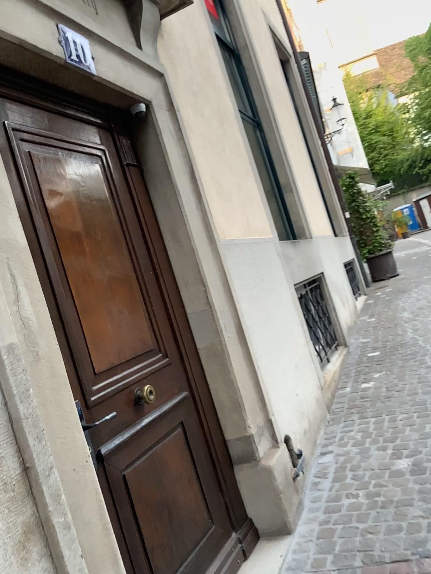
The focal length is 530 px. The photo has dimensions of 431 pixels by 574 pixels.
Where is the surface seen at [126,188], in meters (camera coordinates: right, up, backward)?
(-0.44, 0.49, -2.61)

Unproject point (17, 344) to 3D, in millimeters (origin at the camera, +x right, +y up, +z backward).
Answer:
(-518, -151, -1400)

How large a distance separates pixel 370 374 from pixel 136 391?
116 inches

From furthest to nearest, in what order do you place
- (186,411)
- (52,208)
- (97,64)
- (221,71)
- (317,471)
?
(221,71) > (317,471) > (186,411) > (97,64) > (52,208)

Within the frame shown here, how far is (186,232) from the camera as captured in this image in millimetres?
2755

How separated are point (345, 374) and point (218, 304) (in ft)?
8.18

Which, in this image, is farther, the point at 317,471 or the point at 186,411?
the point at 317,471

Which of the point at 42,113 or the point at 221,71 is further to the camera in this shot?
the point at 221,71

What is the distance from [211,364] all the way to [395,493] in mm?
1131

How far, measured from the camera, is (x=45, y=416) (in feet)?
4.69

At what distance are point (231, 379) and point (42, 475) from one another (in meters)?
1.52

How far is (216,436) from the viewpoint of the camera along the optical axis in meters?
2.70

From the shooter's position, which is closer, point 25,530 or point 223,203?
point 25,530

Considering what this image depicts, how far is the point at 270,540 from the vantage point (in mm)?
2620

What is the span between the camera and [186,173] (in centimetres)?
288

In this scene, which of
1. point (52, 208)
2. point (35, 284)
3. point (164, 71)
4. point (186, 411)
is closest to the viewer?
point (35, 284)

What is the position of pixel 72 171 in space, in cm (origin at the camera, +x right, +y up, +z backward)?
(-61, 49, -224)

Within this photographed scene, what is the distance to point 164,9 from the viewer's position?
9.72ft

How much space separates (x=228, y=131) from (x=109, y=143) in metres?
1.58

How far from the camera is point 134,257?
2.50 metres

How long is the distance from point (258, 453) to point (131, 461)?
895 millimetres

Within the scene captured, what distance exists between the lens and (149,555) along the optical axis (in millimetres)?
2007

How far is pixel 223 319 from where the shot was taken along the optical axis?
2.79 metres
